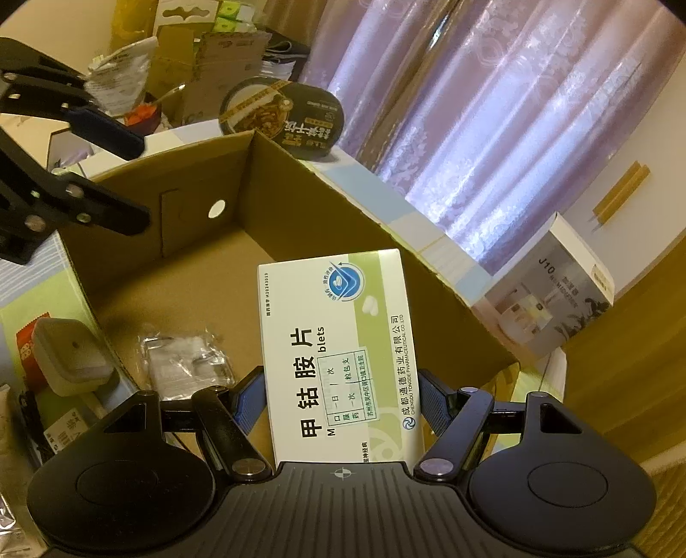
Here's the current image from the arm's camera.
how far between the surface at (373, 140) and the surface at (293, 133)
I need it in inches. Answer: 38.7
Determine whether the surface at (314, 286) or the surface at (571, 368) is closer to the camera. Answer: surface at (314, 286)
Distance from camera to the surface at (373, 140) minus distance to the surface at (132, 256): what is it? I need it in inches. Answer: 41.8
Tell me: the surface at (555, 256) or the surface at (293, 133), which is nearer the camera? Answer: surface at (555, 256)
Looking at this photo, what's the depth of the surface at (269, 259)? I need it in inches. Answer: 14.0
